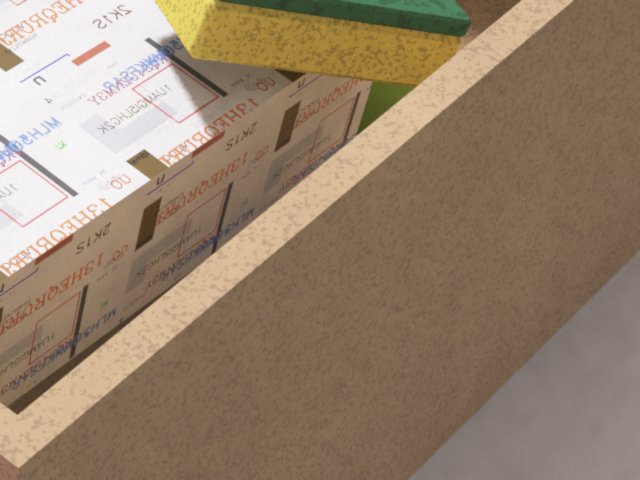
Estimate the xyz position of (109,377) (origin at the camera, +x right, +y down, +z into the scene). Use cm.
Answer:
(-4.8, 3.1, 49.8)

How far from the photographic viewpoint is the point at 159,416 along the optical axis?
52.4 cm

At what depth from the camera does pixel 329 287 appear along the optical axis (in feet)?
1.861

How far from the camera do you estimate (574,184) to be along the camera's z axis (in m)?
0.683

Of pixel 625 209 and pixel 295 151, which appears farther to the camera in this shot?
pixel 625 209

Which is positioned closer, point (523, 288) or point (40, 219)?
point (40, 219)

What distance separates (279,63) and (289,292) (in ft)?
0.325

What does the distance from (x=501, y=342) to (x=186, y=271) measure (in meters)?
0.107

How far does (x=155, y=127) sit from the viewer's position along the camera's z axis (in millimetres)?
623

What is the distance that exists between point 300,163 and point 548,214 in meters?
0.080

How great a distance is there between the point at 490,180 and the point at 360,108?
95 mm

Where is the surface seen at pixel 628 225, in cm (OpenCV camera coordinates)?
(10.5, -0.5, 75.1)

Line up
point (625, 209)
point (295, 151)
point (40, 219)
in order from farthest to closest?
point (625, 209), point (295, 151), point (40, 219)

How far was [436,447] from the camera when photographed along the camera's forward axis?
2.314 feet

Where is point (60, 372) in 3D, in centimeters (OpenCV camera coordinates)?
(-8.4, 4.3, 71.5)

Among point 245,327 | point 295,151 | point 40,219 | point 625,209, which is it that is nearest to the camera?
point 245,327

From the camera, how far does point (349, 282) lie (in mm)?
576

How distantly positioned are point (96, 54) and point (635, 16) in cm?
15.9

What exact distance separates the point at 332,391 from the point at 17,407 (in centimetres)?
14.0

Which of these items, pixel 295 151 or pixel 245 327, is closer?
pixel 245 327

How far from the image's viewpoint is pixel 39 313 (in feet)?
1.973

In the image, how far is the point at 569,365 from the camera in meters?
0.737

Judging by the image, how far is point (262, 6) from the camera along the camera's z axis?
60.8 centimetres
